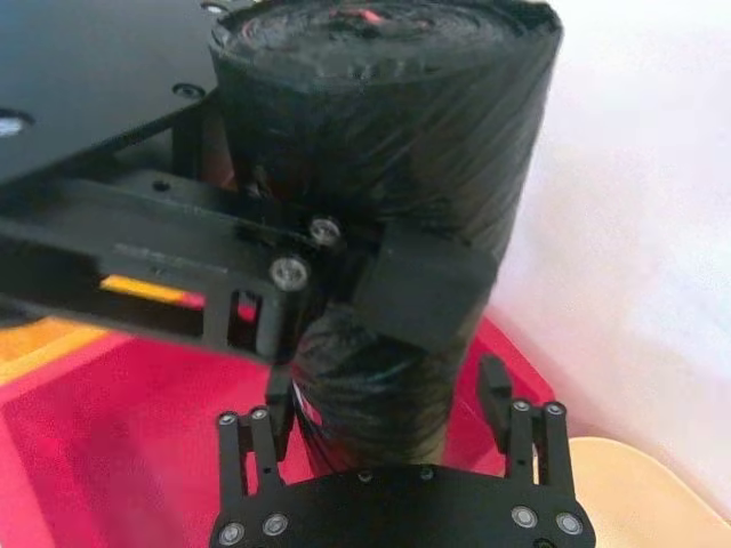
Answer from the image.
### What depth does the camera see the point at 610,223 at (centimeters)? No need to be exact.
21 centimeters

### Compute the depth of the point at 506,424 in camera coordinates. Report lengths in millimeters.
129 millimeters

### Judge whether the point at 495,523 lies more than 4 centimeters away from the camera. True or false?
True

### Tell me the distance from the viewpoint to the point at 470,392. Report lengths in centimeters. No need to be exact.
30 centimeters

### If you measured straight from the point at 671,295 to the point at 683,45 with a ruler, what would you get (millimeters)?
103 millimeters

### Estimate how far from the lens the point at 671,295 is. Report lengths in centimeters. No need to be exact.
20 centimeters

